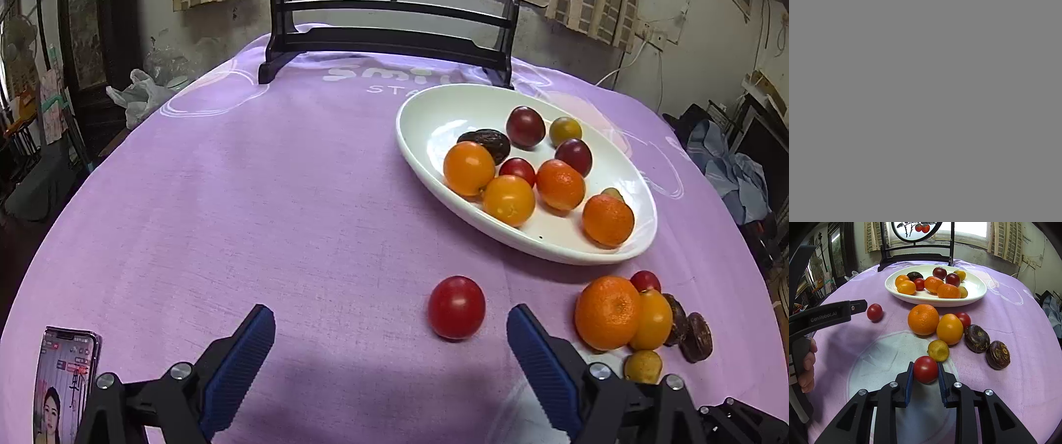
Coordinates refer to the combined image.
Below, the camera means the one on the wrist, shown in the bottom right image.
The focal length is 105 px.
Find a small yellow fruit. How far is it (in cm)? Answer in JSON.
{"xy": [938, 350], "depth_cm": 12.0}
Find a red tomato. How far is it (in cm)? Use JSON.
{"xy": [925, 369], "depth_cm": 10.6}
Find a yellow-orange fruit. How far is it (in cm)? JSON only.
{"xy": [949, 329], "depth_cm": 12.6}
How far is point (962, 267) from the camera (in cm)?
37.0
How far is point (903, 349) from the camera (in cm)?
14.6
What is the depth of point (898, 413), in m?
0.09
